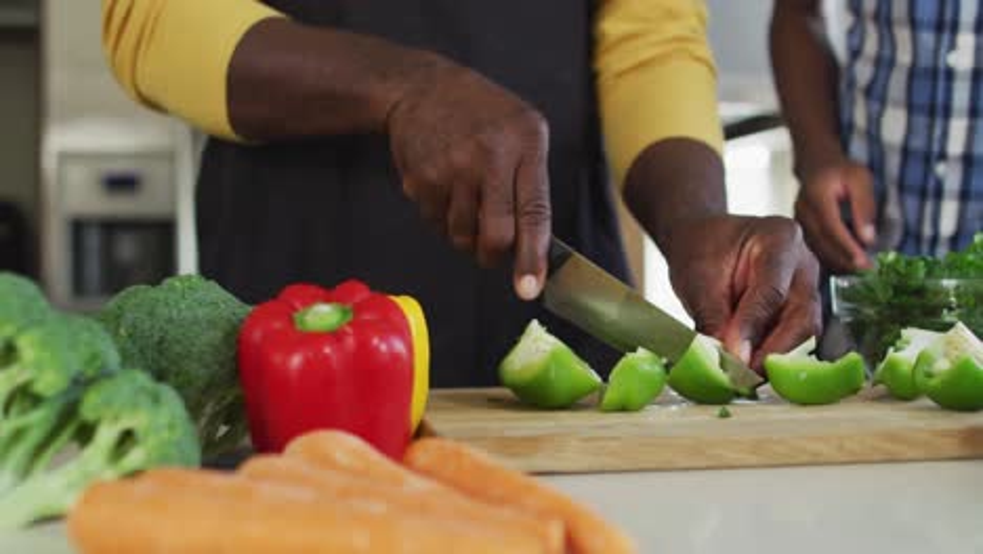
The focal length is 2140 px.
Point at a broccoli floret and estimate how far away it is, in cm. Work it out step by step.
Location: (185, 349)
Opposite edges: (145, 286), (242, 439)
Apparent size = √((242 − 145)² + (439 − 286)²) = 181 px
True size ≈ 10.7 cm
Distance from the camera = focal length × true size / apparent size = 2140 × 10.7 / 181 = 126.5 cm
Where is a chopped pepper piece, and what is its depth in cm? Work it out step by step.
Location: (547, 370)
Opposite edges: (509, 353), (593, 391)
Apparent size = √((593 − 509)² + (391 − 353)²) = 92 px
True size ≈ 6.2 cm
Distance from the camera = focal length × true size / apparent size = 2140 × 6.2 / 92 = 144.2 cm
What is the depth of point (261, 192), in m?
1.719
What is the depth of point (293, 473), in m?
1.005
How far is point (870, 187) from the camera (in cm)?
198.8
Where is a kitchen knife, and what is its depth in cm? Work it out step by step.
Location: (622, 313)
Opposite edges: (549, 271), (757, 387)
Apparent size = √((757 − 549)² + (387 − 271)²) = 238 px
True size ≈ 17.2 cm
Distance from the camera = focal length × true size / apparent size = 2140 × 17.2 / 238 = 154.7 cm
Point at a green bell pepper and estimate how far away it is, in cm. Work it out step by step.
Location: (813, 376)
Opposite edges: (765, 370), (864, 378)
Apparent size = √((864 − 765)² + (378 − 370)²) = 99 px
True size ≈ 6.8 cm
Distance from the camera = focal length × true size / apparent size = 2140 × 6.8 / 99 = 147.0 cm
